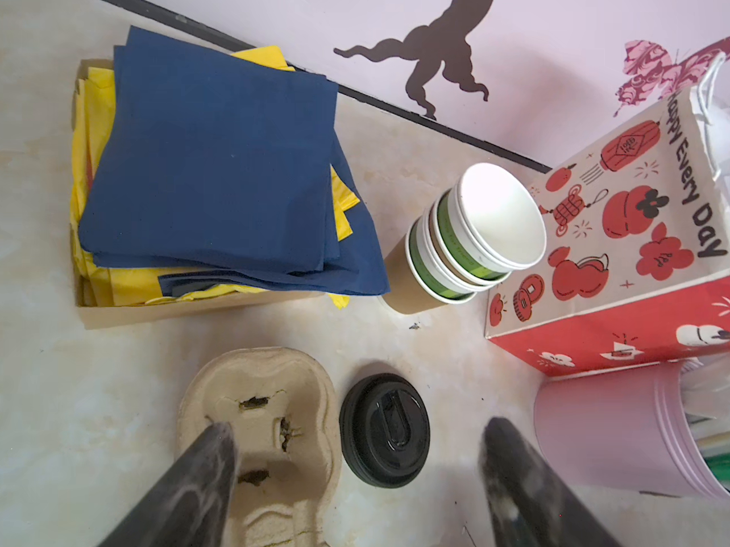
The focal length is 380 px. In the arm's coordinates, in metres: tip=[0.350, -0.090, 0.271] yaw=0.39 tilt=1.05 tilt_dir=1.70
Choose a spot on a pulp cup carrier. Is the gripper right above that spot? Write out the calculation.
Pulp cup carrier: pixel (276, 410)
Going straight down, the gripper lands at: (215, 459)
Error right in the image ≈ 0.035 m
Error up in the image ≈ 0.031 m
Image right, in the arm's axes = (cos(yaw), sin(yaw)) = (cos(0.39), sin(0.39)) = (0.925, 0.380)
Image up, in the arm's axes = (-sin(yaw), cos(yaw)) = (-0.380, 0.925)
Move = error right × image right + error up × image up = 0.035 × (0.925, 0.380) + 0.031 × (-0.380, 0.925) = (0.021, 0.042) m
New position = tip + move = (0.350, -0.090) + (0.021, 0.042) = (0.371, -0.048) m
Distance to move = √(0.021² + 0.042²) = 0.047 m
Lined up (within 0.02 m)? 0.047 ≥ 0.02, so no
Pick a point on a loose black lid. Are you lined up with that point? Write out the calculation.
Loose black lid: pixel (385, 431)
Going straight down, the gripper lands at: (215, 459)
Error right in the image ≈ 0.136 m
Error up in the image ≈ 0.019 m
Image right, in the arm's axes = (cos(yaw), sin(yaw)) = (cos(0.39), sin(0.39)) = (0.925, 0.380)
Image up, in the arm's axes = (-sin(yaw), cos(yaw)) = (-0.380, 0.925)
Move = error right × image right + error up × image up = 0.136 × (0.925, 0.380) + 0.019 × (-0.380, 0.925) = (0.119, 0.069) m
New position = tip + move = (0.350, -0.090) + (0.119, 0.069) = (0.469, -0.021) m
Distance to move = √(0.119² + 0.069²) = 0.138 m
Lined up (within 0.02 m)? 0.138 ≥ 0.02, so no
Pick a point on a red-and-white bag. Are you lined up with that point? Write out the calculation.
Red-and-white bag: pixel (631, 268)
Going straight down, the gripper lands at: (215, 459)
Error right in the image ≈ 0.307 m
Error up in the image ≈ 0.133 m
Image right, in the arm's axes = (cos(yaw), sin(yaw)) = (cos(0.39), sin(0.39)) = (0.925, 0.380)
Image up, in the arm's axes = (-sin(yaw), cos(yaw)) = (-0.380, 0.925)
Move = error right × image right + error up × image up = 0.307 × (0.925, 0.380) + 0.133 × (-0.380, 0.925) = (0.233, 0.240) m
New position = tip + move = (0.350, -0.090) + (0.233, 0.240) = (0.583, 0.150) m
Distance to move = √(0.233² + 0.240²) = 0.334 m
Lined up (within 0.02 m)? 0.334 ≥ 0.02, so no
